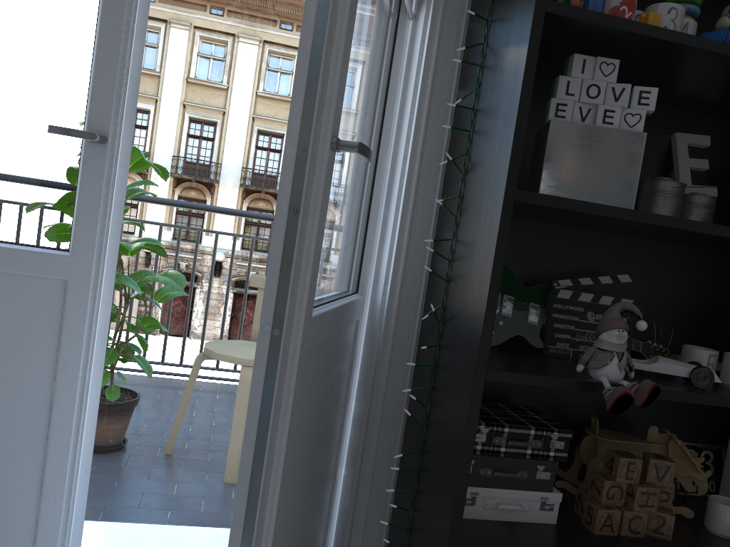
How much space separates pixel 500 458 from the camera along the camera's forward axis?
3.87 ft

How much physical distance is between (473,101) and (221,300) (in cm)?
2274

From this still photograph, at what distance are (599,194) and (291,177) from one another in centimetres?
55

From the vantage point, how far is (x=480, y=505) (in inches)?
46.5

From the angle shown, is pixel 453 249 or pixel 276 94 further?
pixel 276 94

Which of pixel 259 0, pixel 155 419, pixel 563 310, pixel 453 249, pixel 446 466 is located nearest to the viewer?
pixel 446 466

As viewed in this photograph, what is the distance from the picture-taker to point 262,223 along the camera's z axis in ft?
77.3

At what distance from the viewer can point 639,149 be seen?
1099 millimetres

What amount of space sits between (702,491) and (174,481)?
164 cm

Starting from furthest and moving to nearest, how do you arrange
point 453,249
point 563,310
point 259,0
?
point 259,0, point 563,310, point 453,249

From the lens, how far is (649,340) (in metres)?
1.48

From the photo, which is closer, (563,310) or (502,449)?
(502,449)

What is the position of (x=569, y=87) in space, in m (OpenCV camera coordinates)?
(0.36, -0.34, 1.11)

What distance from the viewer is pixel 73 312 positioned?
1.41 meters

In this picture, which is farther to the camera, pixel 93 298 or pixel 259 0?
pixel 259 0

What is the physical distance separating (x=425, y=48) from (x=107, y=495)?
166 centimetres

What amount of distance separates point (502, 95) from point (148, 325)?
5.56 feet

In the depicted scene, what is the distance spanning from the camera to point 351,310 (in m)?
1.33

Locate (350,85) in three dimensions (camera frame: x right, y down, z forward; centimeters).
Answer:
(-2, -32, 105)

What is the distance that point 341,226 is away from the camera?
3.81ft

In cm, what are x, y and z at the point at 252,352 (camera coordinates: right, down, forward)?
(-44, 29, 246)

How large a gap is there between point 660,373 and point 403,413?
546 mm

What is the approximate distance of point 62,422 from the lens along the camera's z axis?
142 centimetres
